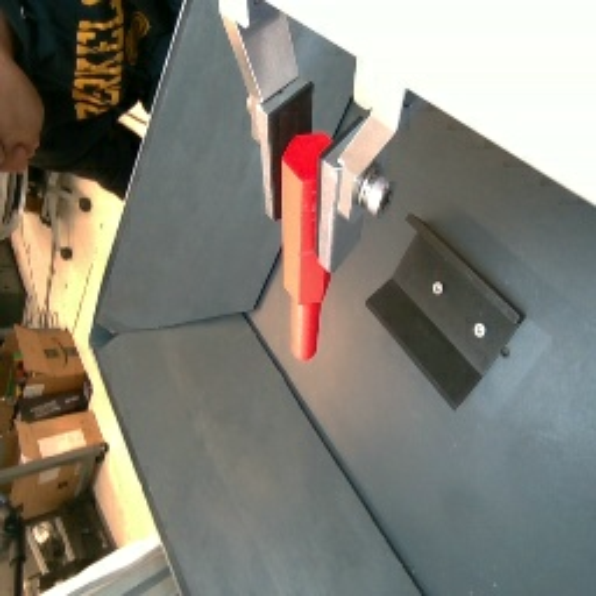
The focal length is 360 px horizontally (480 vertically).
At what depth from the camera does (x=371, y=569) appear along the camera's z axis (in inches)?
15.47

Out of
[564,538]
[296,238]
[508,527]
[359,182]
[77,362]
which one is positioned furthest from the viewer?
[77,362]

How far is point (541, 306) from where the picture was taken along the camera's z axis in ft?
1.07

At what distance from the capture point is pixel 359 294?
43.8 cm

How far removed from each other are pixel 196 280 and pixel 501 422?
0.39m

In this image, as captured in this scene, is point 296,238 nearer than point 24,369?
Yes

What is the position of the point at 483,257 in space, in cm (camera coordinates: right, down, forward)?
(18.9, -3.0, 35.7)

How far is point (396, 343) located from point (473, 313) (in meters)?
0.09

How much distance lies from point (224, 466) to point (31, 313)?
3343 mm

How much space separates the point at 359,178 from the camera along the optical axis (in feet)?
0.34

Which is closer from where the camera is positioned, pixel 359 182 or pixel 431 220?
pixel 359 182

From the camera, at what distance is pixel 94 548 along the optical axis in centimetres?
211.4

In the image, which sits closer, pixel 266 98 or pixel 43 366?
pixel 266 98

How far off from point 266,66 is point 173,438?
0.43 metres

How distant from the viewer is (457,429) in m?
0.37

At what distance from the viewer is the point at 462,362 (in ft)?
1.17

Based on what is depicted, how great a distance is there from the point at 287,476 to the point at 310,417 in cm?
6.5

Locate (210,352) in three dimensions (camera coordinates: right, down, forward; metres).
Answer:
(-0.117, 0.060, 0.524)

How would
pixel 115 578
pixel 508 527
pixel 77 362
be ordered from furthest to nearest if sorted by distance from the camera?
pixel 77 362, pixel 115 578, pixel 508 527

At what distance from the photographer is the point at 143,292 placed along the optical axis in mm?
496

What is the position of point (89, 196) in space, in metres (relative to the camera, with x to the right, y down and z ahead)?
(-1.344, -0.504, 2.401)

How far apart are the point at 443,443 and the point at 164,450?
33.6 centimetres

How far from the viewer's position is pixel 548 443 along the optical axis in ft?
1.05
